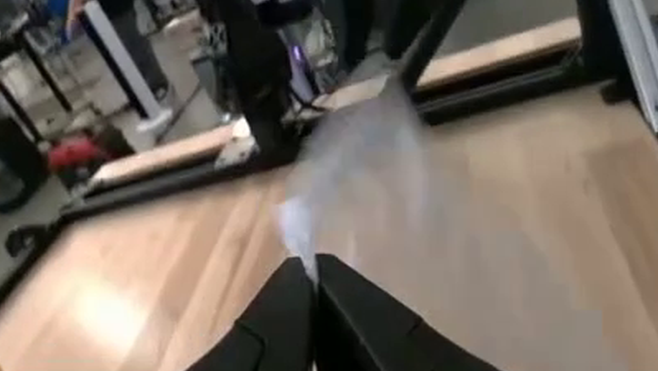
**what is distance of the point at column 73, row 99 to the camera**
About 157.7 in from the camera.

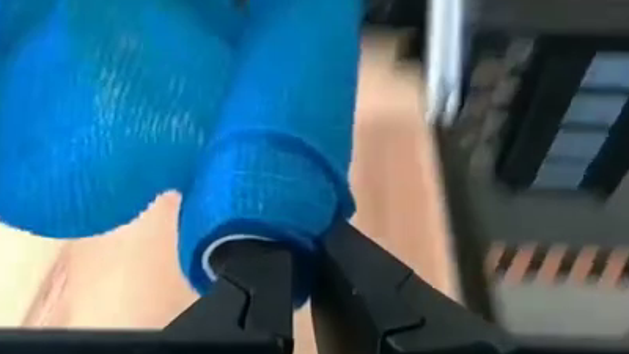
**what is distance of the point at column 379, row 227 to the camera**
About 12.0 in from the camera.

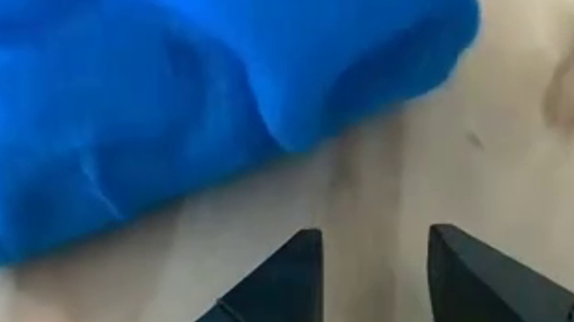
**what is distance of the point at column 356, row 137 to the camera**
About 5.3 in from the camera.

